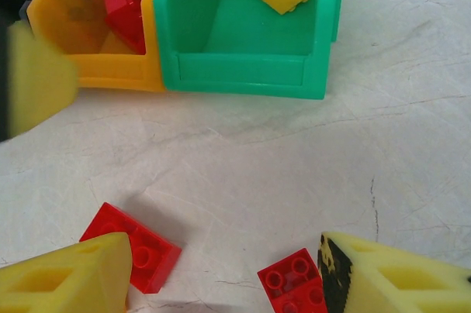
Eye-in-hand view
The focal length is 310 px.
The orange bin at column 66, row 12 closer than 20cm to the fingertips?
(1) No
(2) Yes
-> 1
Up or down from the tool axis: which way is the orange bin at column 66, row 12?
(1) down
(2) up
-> 2
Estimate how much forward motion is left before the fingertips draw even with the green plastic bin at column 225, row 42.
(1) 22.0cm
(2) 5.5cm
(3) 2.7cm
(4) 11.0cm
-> 1
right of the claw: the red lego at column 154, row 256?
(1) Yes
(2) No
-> 2
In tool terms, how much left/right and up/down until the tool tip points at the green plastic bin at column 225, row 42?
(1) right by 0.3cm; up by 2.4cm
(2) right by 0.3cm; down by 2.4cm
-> 1
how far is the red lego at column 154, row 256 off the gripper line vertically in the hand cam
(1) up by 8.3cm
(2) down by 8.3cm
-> 2
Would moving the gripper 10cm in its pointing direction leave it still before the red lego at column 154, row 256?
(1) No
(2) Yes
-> 1
